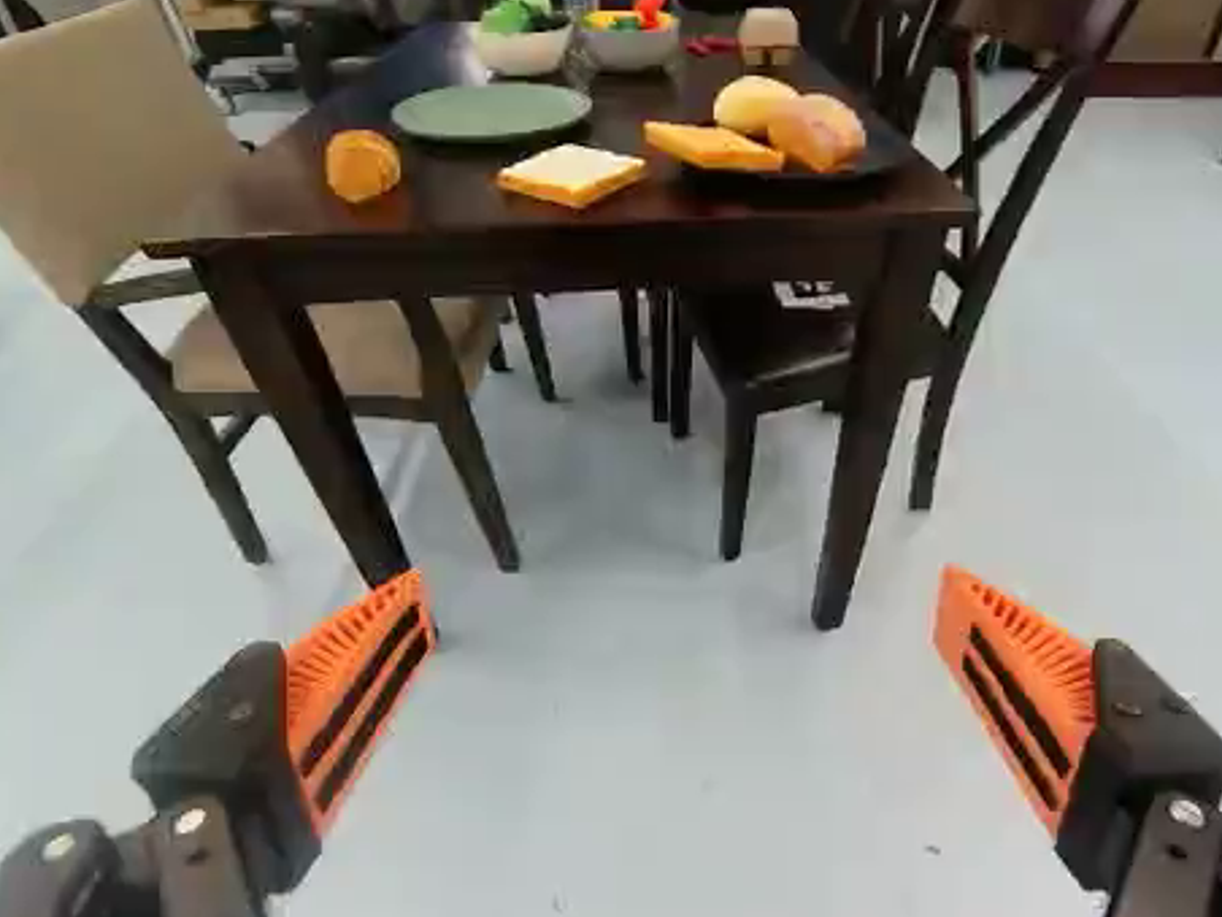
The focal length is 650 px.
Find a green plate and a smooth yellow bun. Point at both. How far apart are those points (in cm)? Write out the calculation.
Green plate: at (504, 109), depth ≈ 84.2 cm
Smooth yellow bun: at (815, 128), depth ≈ 67.4 cm
Difference across the image ≈ 38.9 cm
Depth difference = 84.2 − 67.4 = 16.8 cm
Straight-line distance = √(difference across the image² + depth difference²) = √(38.9² + 16.8²) = 42.4 cm
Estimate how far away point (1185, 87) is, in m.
3.989
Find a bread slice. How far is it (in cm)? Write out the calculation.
Location: (701, 147)
Opposite edges: (648, 141), (782, 155)
Apparent size = √((782 − 648)² + (155 − 141)²) = 135 px
Real size ≈ 14.5 cm
Depth = focal length × real size / apparent size = 650 × 14.5 / 135 = 69.8 cm
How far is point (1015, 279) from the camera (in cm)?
206.2
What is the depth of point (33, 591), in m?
1.185
